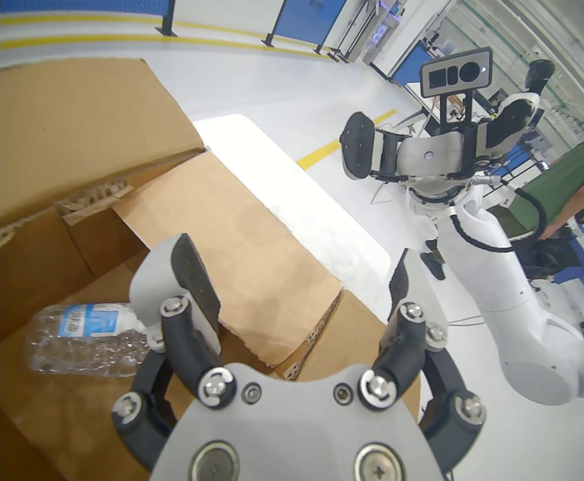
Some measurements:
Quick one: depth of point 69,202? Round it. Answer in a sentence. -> Point 69,202 has a depth from the camera of 7 inches.
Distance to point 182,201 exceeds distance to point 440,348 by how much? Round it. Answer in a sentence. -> Compared with point 440,348, point 182,201 is farther from the lens by 6 inches.
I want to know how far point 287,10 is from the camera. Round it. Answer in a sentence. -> Point 287,10 lies at roughly 91 inches from the camera.
